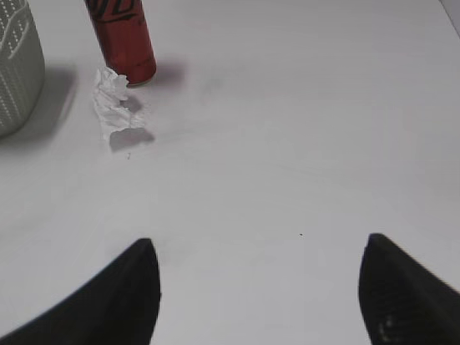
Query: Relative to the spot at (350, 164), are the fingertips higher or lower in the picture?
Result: lower
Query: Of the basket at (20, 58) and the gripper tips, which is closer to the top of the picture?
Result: the basket at (20, 58)
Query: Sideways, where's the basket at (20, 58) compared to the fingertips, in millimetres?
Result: 249 left
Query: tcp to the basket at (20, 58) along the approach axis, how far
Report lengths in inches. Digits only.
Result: 14.2
